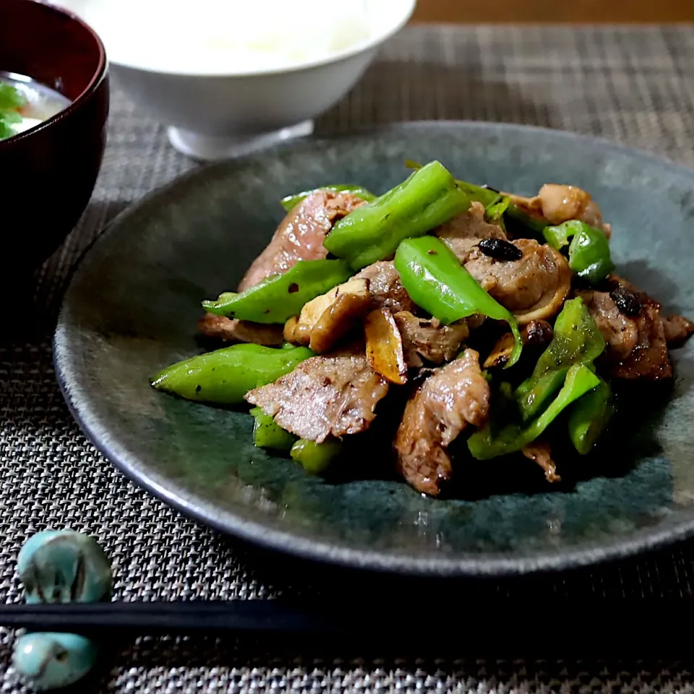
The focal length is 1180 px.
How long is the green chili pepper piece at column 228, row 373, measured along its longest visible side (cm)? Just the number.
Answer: 5
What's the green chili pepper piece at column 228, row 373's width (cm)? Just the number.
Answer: 2
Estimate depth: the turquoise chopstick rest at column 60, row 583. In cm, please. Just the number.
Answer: 33
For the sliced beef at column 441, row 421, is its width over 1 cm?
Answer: Yes
